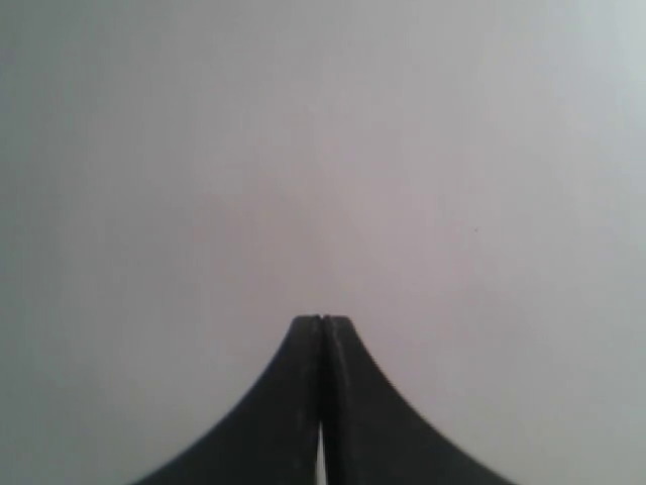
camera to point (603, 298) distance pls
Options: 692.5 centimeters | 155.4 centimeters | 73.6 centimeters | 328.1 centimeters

73.6 centimeters

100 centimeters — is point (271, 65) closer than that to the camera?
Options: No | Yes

Yes

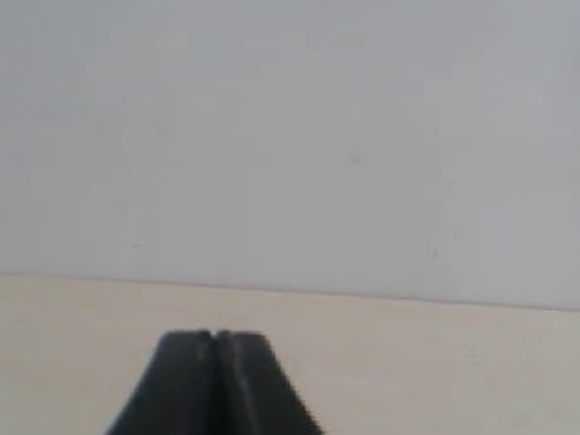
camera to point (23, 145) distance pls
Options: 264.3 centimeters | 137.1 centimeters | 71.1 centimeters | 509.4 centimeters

71.1 centimeters

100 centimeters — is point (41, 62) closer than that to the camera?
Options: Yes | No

Yes

